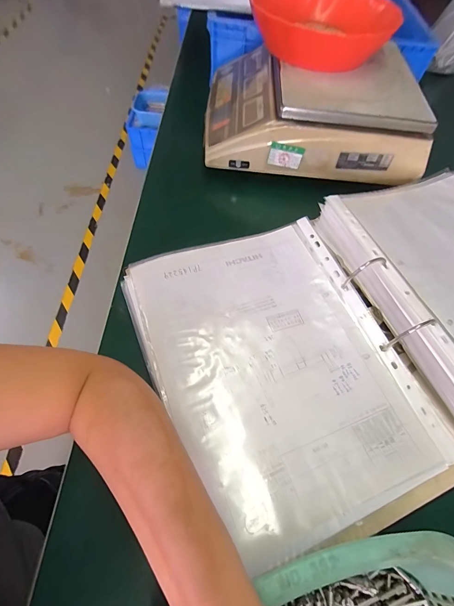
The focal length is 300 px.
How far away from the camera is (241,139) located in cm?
42.5

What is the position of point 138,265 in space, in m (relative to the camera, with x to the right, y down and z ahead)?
(-0.104, -0.042, 0.354)

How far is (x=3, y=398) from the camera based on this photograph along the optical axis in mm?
174

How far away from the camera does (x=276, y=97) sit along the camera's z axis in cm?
42.0

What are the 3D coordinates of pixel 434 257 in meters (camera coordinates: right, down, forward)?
(0.241, -0.052, 0.348)

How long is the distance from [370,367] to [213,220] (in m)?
0.34

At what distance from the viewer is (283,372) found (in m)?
0.29

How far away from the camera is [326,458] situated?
0.823 ft

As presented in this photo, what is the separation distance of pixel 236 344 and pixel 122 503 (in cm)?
16.7

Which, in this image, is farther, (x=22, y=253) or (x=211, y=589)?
(x=22, y=253)

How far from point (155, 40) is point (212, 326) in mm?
2535

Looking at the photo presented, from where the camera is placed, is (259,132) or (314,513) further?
(259,132)

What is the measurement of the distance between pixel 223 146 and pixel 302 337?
29.4 centimetres

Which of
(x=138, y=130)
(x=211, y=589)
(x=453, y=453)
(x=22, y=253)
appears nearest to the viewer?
(x=211, y=589)

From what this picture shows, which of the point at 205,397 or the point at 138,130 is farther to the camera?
the point at 138,130

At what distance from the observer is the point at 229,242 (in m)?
0.38

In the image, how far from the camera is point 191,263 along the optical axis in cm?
35.6

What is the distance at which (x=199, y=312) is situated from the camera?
12.67 inches

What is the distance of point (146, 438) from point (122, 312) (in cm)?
18.2

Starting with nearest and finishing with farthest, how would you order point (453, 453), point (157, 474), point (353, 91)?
point (157, 474) → point (453, 453) → point (353, 91)

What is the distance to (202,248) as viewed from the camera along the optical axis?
0.37 m

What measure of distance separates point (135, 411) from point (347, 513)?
7.42 inches

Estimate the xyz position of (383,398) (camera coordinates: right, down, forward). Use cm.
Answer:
(15.1, 9.3, 28.1)
